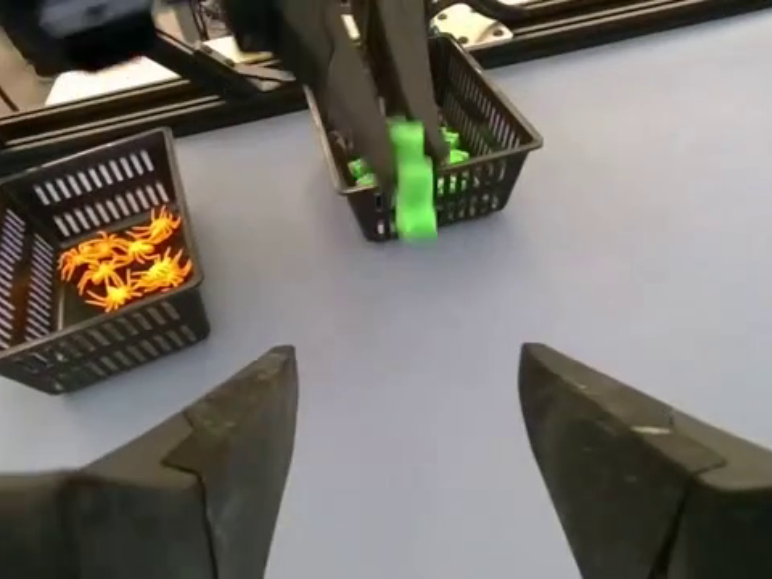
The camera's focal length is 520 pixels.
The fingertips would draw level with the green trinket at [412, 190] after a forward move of 6 centimeters.
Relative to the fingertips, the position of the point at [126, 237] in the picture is higher.
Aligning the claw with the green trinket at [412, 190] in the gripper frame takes 1 centimeter right and 3 centimeters up.
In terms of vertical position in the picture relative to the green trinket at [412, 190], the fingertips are further down.
